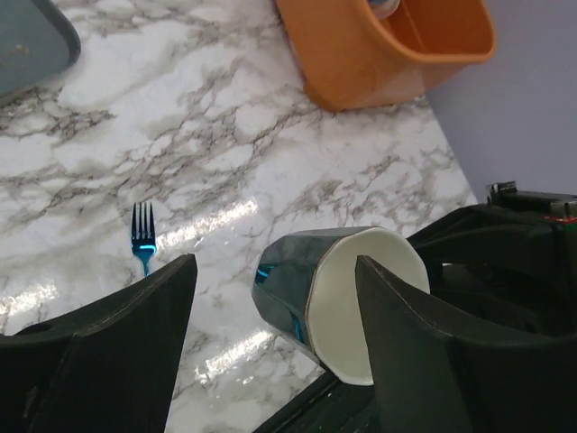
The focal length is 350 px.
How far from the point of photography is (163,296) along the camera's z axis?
114 millimetres

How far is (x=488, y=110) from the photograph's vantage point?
0.640 metres

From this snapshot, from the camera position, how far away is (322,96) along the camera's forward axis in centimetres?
51.1

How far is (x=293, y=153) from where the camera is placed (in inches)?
19.50

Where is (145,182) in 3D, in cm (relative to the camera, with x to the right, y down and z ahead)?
(-16.0, -4.2, 38.7)

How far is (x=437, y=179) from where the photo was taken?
640 mm

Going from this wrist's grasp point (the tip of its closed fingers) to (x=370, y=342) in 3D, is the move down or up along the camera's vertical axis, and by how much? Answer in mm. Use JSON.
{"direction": "down", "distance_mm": 26}

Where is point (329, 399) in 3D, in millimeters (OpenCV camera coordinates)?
(47, 219, 431)

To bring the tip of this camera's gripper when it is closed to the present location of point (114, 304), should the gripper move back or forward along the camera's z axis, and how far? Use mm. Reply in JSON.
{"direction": "back", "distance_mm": 56}

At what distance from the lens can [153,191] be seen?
1.275ft

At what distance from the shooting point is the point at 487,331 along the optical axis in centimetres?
7.2

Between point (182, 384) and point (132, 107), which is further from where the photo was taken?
point (132, 107)

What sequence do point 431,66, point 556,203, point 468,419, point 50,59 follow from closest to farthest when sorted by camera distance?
point 468,419, point 556,203, point 50,59, point 431,66

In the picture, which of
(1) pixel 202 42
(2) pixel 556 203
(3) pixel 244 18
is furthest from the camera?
(3) pixel 244 18

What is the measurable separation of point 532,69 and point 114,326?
71.1 centimetres

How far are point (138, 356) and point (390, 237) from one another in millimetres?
147

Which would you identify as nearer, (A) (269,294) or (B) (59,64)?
(A) (269,294)

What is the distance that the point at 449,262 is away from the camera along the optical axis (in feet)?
0.672

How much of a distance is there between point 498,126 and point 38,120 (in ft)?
2.285

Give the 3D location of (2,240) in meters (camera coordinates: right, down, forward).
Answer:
(-0.259, 0.018, 0.313)

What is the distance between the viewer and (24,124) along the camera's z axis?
344 mm

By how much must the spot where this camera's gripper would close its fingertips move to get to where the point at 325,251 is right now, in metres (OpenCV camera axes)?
(0.024, -0.003, 0.031)

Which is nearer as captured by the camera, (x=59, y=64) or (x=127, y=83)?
(x=59, y=64)

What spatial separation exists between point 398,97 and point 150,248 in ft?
1.426

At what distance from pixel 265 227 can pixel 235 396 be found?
19.4cm

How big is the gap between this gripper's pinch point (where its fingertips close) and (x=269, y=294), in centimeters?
7.4

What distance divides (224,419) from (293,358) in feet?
0.327
